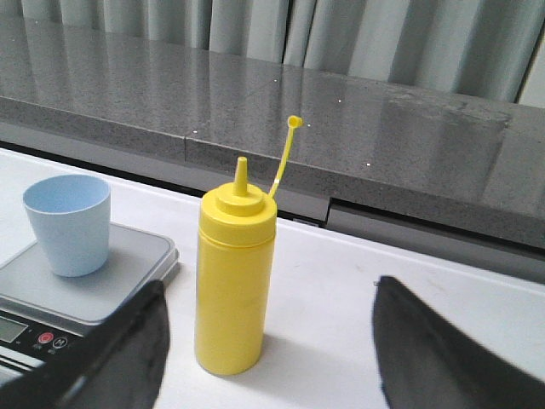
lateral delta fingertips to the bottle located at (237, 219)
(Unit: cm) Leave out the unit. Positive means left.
+2.9

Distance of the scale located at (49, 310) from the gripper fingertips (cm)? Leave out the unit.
34.1

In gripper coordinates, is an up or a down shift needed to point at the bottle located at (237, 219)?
down

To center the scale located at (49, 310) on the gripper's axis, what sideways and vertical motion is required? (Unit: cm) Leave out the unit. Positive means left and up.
[+20.3, -16.1]

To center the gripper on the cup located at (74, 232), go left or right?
left

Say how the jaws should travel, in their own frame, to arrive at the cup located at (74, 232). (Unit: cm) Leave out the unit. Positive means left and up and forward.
[+18.2, -9.5, +24.6]

